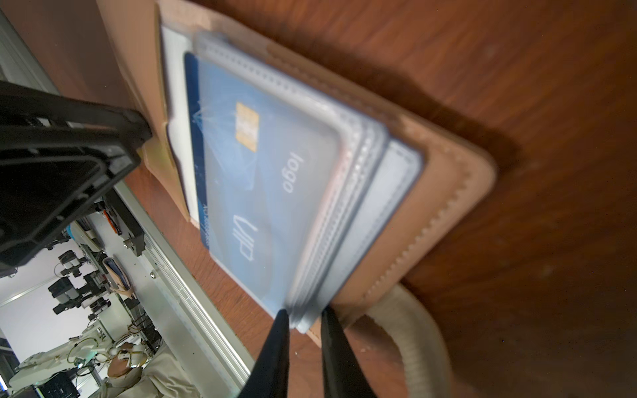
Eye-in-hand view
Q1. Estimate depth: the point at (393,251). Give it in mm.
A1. approximately 65mm

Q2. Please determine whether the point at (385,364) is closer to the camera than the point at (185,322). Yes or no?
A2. yes

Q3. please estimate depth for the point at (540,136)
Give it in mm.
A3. approximately 39mm

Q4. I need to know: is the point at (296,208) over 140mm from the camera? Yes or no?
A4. no

